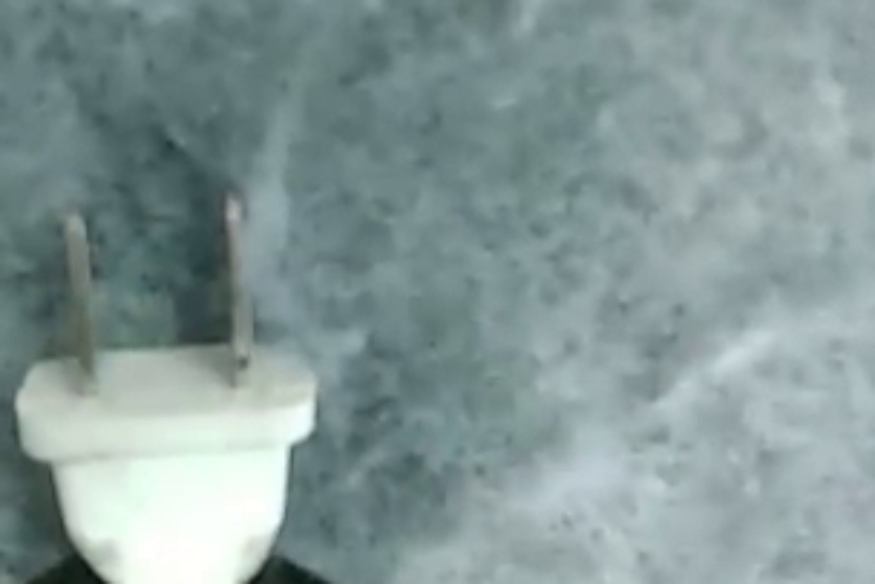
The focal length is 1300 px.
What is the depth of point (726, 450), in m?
0.142
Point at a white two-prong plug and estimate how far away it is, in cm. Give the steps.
Position in the image: (165, 444)
Endpoints: (22, 432), (283, 502)
Span in the image = √((283 - 22)² + (502 - 432)²) = 270 px
Real span ≈ 2.5 cm
Depth = focal length × real span / span in the image = 1300 × 2.5 / 270 = 12.0 cm
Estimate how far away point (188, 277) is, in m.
0.132
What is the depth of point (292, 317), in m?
0.134
